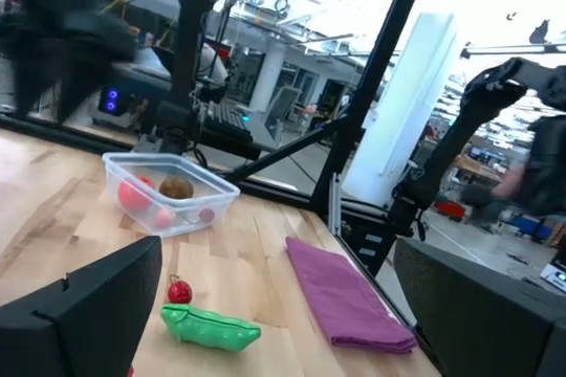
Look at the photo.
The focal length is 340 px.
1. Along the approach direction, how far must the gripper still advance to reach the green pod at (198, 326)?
15.7cm
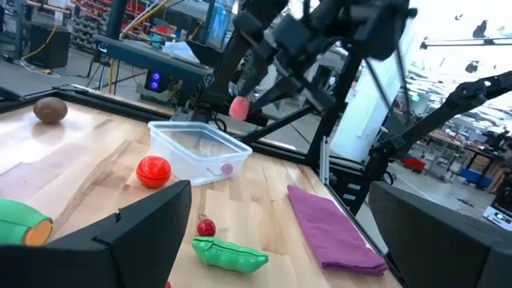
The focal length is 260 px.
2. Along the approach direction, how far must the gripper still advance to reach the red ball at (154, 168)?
29.5cm
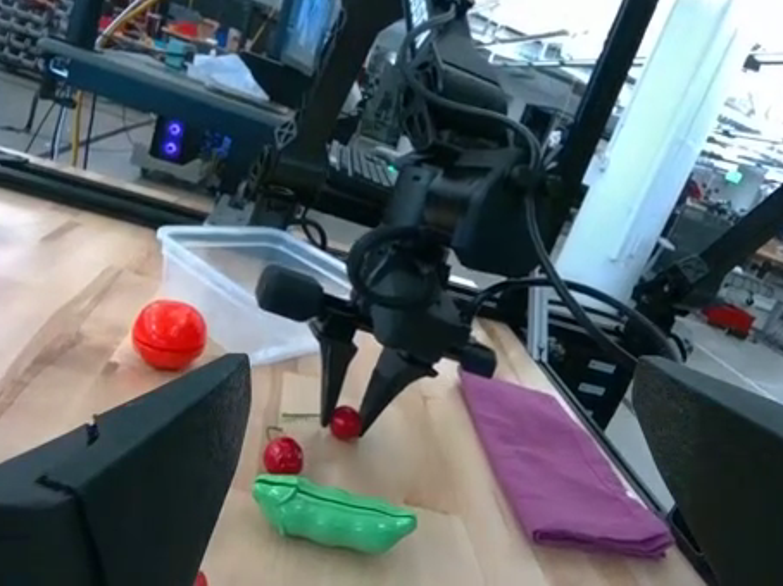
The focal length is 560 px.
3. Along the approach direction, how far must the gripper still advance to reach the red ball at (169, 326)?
29.7cm
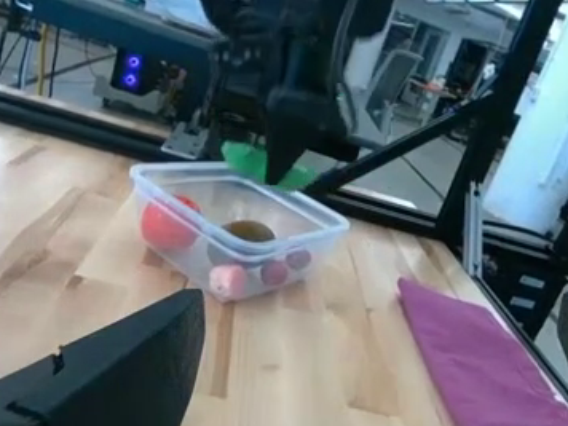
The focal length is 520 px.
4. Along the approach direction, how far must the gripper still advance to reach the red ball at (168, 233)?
35.6cm
